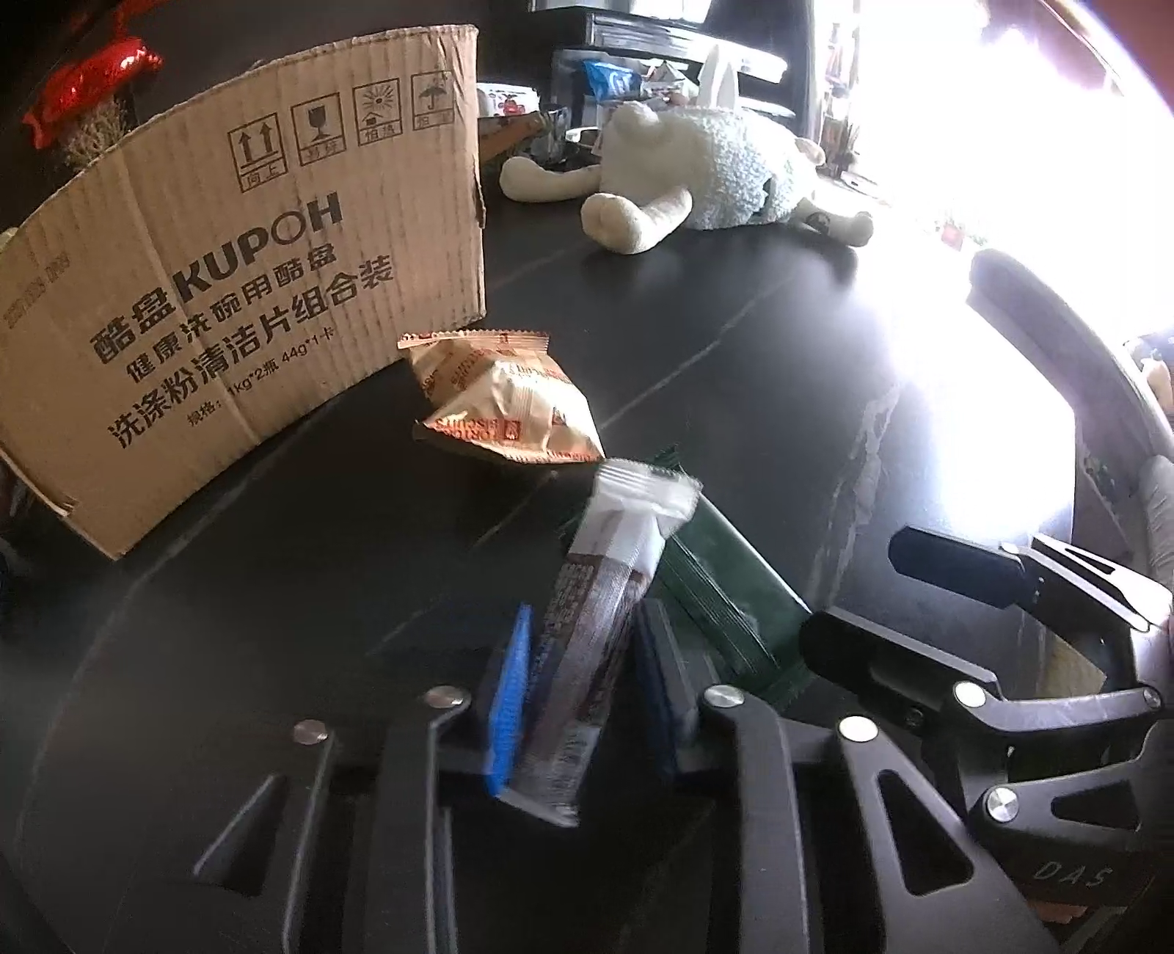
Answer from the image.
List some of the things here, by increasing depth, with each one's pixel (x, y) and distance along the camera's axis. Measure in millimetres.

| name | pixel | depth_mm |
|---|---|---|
| dark green packet | [743, 609] | 128 |
| orange snack packet | [500, 392] | 137 |
| white plush toy | [715, 162] | 247 |

